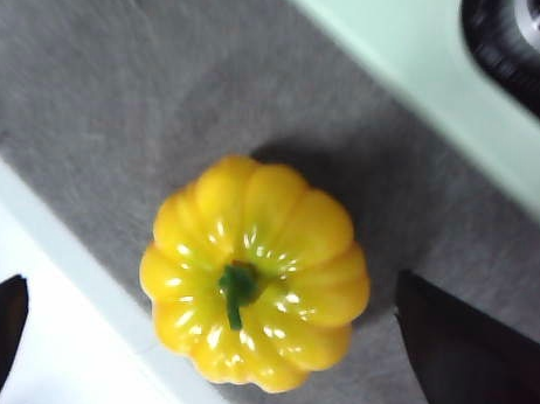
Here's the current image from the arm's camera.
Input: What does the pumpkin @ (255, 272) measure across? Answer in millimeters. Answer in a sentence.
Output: The true width of the pumpkin @ (255, 272) is 77 millimetres.
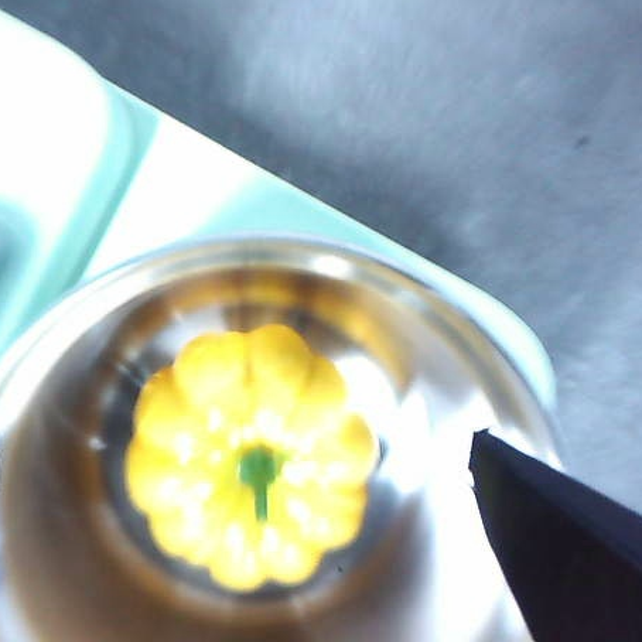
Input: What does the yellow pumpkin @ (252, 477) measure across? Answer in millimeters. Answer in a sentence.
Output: The true width of the yellow pumpkin @ (252, 477) is 75 millimetres.
